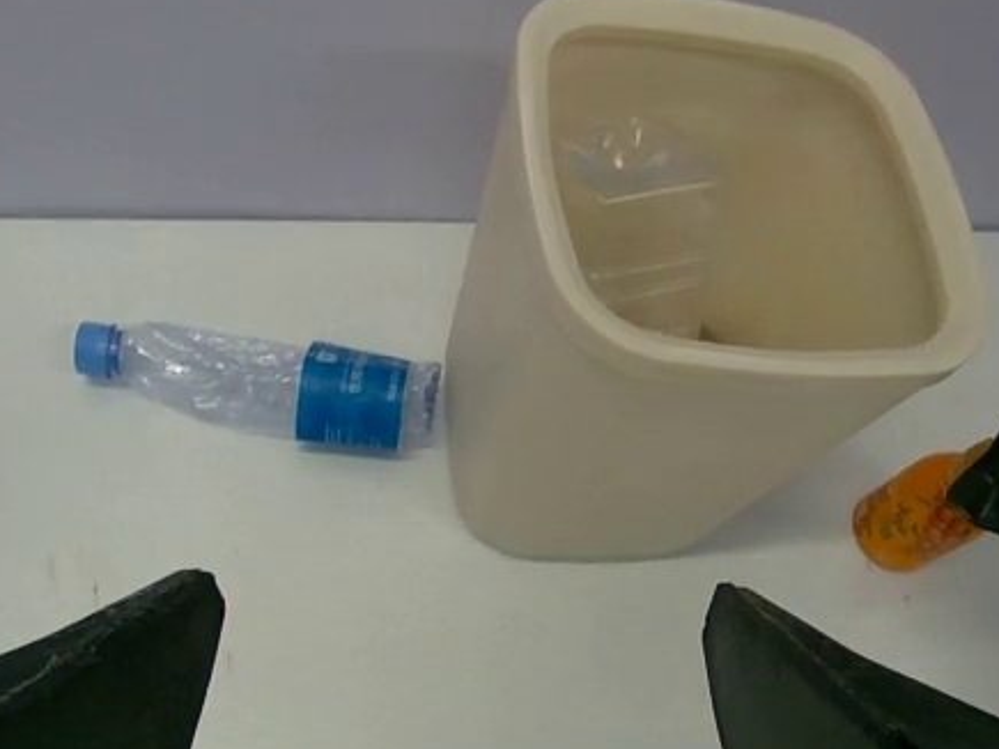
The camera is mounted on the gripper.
> Do you know how wide the blue-capped bottle at column 324, row 394 is?
Around 5.7 centimeters, I'd say.
> What distance is the small orange bottle at column 905, row 524 from the camera at?
That's 59.5 centimeters.
> Estimate the physical length of the blue-capped bottle at column 324, row 394 from the picture.
21.6 centimeters or so.
> How far away does the blue-capped bottle at column 324, row 394 sit from the point where this was shot?
The camera is 53.9 centimeters from the blue-capped bottle at column 324, row 394.
